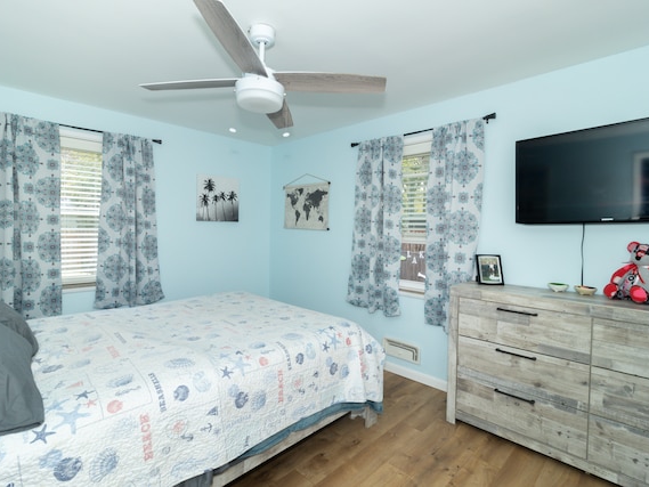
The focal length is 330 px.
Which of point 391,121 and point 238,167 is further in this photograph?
point 238,167

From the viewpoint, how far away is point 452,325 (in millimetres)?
2396

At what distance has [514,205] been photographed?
254 cm

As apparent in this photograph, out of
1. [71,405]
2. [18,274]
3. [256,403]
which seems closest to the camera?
[71,405]

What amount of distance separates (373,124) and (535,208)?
1747 millimetres

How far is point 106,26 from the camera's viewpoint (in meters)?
1.85

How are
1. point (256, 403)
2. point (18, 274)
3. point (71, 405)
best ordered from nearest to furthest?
1. point (71, 405)
2. point (256, 403)
3. point (18, 274)

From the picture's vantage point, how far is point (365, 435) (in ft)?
7.39

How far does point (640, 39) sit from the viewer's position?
78.5 inches

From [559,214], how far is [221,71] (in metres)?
2.53

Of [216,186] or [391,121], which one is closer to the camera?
[391,121]

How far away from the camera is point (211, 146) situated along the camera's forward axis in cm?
390

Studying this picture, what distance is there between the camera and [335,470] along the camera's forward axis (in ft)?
6.24

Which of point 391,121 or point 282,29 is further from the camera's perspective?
point 391,121

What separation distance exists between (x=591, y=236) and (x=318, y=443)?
2266 millimetres

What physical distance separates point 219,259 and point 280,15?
2.89 m

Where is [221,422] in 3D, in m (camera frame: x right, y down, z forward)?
(-0.48, 0.83, 1.50)

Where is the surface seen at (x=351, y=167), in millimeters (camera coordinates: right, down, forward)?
(293, -831, 3587)

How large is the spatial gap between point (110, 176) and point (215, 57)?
68.7 inches

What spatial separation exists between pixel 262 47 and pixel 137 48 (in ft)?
2.94

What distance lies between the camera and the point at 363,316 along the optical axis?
11.5ft

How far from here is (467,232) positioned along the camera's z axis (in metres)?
2.72

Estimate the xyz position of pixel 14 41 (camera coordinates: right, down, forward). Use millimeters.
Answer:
(-1941, -1262, 1996)
